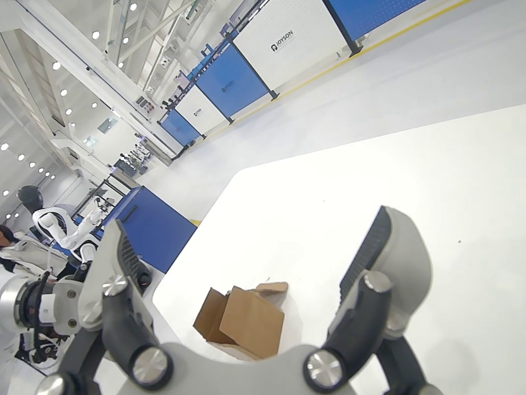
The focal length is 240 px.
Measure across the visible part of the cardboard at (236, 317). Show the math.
Actual size ≈ 13.8 cm
Endpoints: (199, 312), (282, 323)
Size in pixels = √((282 - 199)² + (323 - 312)²) = 84 px
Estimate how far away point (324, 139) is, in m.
2.01
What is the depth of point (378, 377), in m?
0.26
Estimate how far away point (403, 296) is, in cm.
7.2
